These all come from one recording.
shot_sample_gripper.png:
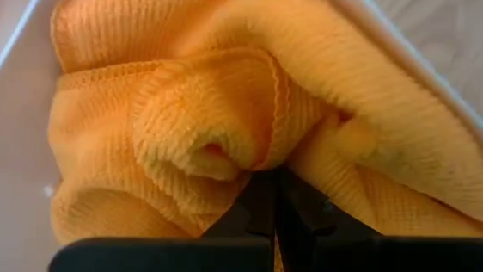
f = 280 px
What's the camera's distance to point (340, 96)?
88 millimeters

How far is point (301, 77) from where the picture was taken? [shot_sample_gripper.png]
91 millimeters

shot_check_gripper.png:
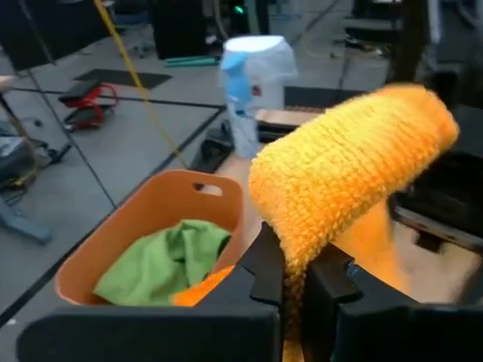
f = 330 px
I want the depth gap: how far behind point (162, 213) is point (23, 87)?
3809 millimeters

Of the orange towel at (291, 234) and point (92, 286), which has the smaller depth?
The orange towel at (291, 234)

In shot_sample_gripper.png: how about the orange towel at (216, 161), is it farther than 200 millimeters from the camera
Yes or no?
No

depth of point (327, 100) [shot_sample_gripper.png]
91 millimeters

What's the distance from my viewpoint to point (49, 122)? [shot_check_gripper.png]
3499 millimeters

